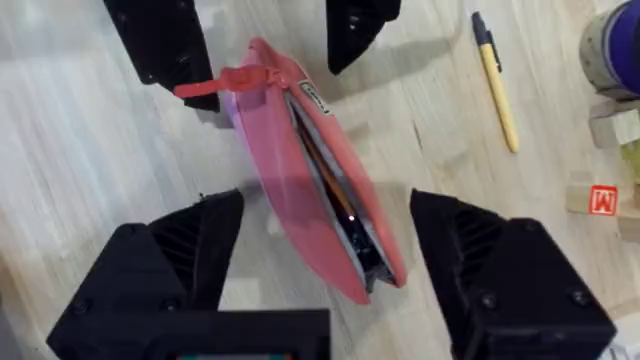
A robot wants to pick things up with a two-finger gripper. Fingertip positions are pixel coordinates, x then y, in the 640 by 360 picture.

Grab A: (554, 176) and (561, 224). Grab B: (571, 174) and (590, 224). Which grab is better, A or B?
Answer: B

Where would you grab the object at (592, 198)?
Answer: [[577, 222], [590, 175]]

